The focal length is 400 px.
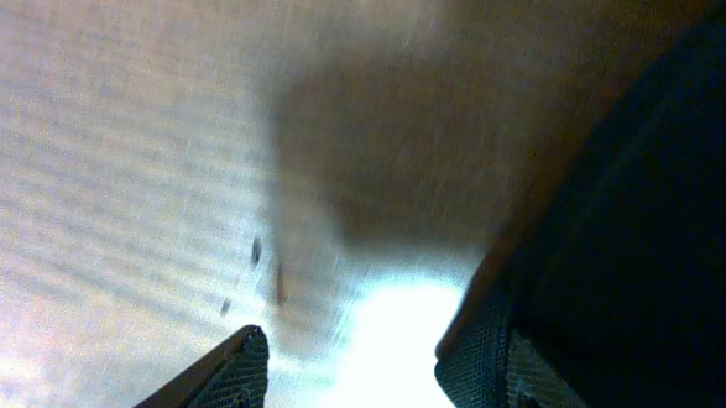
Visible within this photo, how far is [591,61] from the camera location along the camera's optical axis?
0.080m

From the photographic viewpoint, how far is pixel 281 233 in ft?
0.330

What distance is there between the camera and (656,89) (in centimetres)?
7.9

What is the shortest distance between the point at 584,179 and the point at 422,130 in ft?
0.122

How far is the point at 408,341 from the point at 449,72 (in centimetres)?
6.8

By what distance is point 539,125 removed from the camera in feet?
0.278

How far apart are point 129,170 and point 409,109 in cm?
7.1

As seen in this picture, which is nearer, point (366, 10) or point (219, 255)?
point (366, 10)

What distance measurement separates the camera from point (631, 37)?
7.7cm

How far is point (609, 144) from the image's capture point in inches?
3.28

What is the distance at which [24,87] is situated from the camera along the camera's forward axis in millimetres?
98

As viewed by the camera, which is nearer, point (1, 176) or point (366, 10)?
point (366, 10)

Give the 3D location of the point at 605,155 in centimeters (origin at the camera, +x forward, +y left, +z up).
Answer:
(8.4, -5.2, 1.1)

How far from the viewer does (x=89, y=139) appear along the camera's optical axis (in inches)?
3.94

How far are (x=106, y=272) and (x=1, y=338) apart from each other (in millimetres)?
46

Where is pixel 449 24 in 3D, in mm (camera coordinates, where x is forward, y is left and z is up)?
(81, -18, 37)

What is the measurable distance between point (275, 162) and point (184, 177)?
0.024 metres

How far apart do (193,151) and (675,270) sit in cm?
11.5

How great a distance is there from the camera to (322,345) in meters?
0.109

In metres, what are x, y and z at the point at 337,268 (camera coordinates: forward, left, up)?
(0.101, 0.006, -0.016)
